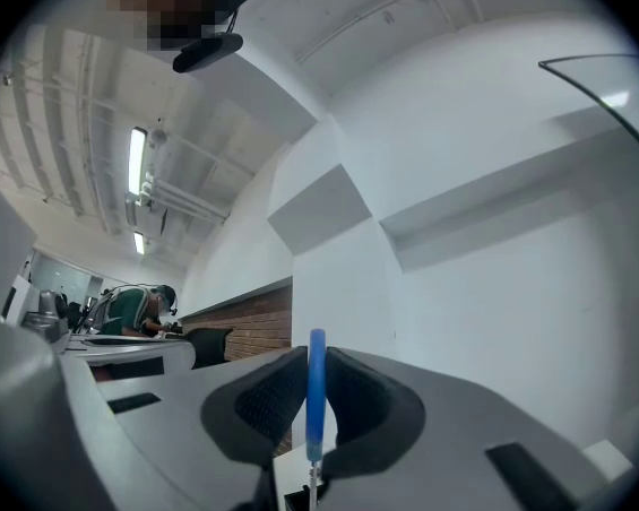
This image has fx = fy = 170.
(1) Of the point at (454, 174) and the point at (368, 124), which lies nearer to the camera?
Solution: point at (454, 174)
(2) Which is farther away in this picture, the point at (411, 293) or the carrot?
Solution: Carrot not visible
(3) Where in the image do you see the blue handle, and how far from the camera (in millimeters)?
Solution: (316, 393), 84 mm
